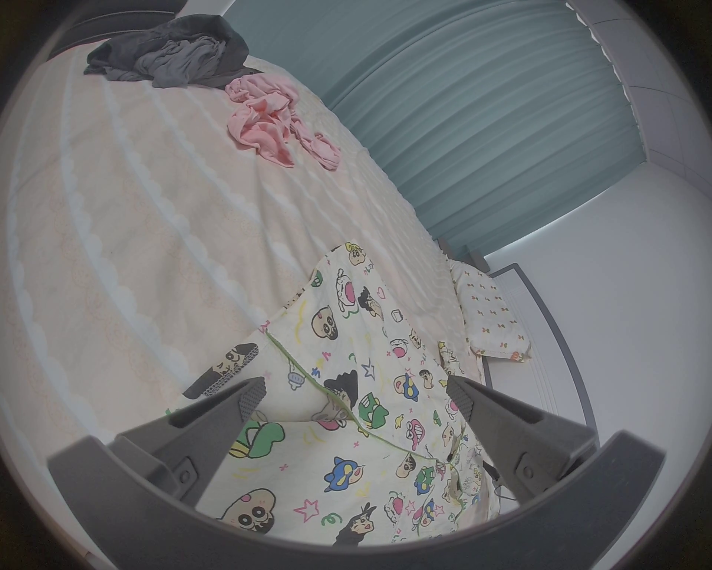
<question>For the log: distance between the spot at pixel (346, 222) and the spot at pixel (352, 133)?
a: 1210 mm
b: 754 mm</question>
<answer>a</answer>
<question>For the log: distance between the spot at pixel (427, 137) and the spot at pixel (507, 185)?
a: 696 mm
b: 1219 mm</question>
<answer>a</answer>
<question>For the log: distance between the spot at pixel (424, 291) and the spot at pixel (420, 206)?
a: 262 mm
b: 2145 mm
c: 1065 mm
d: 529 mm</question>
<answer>c</answer>
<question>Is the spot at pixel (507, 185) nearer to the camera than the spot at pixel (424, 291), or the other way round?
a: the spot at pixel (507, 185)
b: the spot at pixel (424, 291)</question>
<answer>b</answer>
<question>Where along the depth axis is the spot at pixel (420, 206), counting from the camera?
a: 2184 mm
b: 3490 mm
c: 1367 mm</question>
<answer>c</answer>
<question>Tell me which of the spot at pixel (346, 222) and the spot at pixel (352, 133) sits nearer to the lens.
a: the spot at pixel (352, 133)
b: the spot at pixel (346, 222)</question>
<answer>b</answer>
